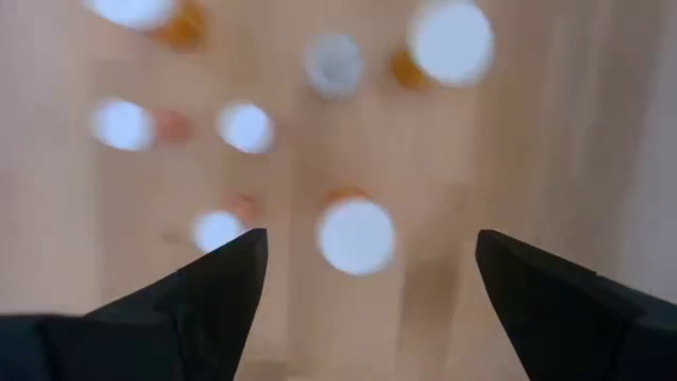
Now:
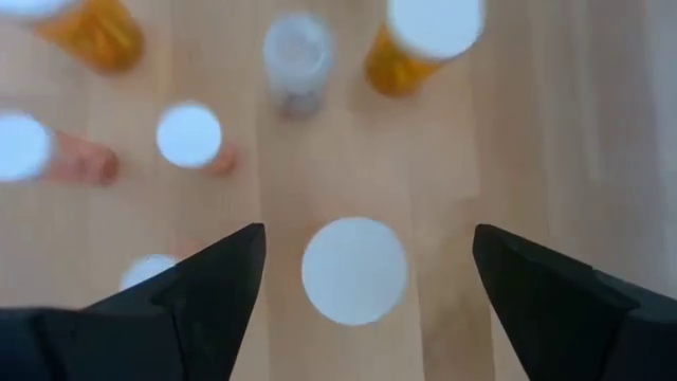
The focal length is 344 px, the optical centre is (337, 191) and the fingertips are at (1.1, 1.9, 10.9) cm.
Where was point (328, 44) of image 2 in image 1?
[359, 56]
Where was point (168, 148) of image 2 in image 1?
[225, 134]
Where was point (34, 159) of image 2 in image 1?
[132, 136]
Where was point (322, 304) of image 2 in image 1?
[330, 258]
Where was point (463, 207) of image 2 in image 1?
[456, 191]
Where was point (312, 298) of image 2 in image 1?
[324, 253]
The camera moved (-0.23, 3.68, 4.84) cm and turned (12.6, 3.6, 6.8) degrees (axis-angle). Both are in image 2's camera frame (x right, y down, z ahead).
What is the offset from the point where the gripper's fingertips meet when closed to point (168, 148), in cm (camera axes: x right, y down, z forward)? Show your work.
Match in image 1: (225, 134)
Lens distortion: small
Without the rotation = (225, 134) rotated by (-12.6, -3.6, -6.8) degrees = (200, 225)
Parallax in y = 225 - 148 = 77 px
Pixels from centre = 225 - 191 = 34 px
Depth = (focal length * move down - pixels from centre * move ahead) / parallax = (344 * 3.68 - 34 * 4.84) / 77 = (1265.92 - 164.56) / 77 = 1101.36 / 77 = 14.3 cm
Right of the camera = (x - centre x) * depth / focal length = (168 - 337) * 14.3 / 344 = -7.0 cm
Down from the camera = (y - centre y) * depth / focal length = (148 - 191) * 14.3 / 344 = -1.8 cm
Offset = (right, down, depth) - fingertips = (-7.0, -1.8, 14.3) - (1.1, 1.9, 10.9) = (-8.1, -3.7, 3.4) cm
Would closing now pinch that exact spot? no
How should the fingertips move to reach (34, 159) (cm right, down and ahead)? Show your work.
Match in image 1: (132, 136)
Lens distortion: small
Without the rotation = (132, 136) rotated by (-12.6, -3.6, -6.8) degrees = (101, 238)
Parallax in y = 238 - 159 = 79 px
Pixels from centre = 238 - 191 = 47 px
Depth = (focal length * move down - pixels from centre * move ahead) / parallax = (344 * 3.68 - 47 * 4.84) / 79 = (1265.92 - 227.48) / 79 = 1038.44 / 79 = 13.1 cm
Right of the camera ~ -11.7 cm
Down from the camera ~ -1.3 cm
Offset = (right, down, depth) - fingertips = (-11.7, -1.3, 13.1) - (1.1, 1.9, 10.9) = (-12.8, -3.2, 2.2) cm
Would closing now pinch that exact spot? no
